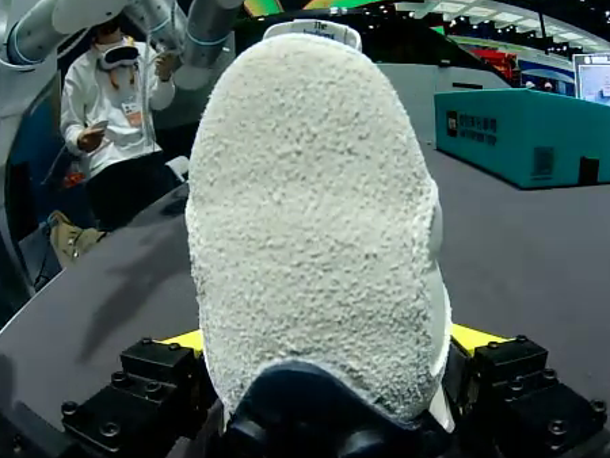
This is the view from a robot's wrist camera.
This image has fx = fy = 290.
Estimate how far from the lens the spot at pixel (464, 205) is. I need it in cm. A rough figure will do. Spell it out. twenty-nine centimetres
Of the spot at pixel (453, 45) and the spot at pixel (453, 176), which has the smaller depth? the spot at pixel (453, 176)
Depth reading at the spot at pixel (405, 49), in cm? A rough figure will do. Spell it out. two hundred fifteen centimetres
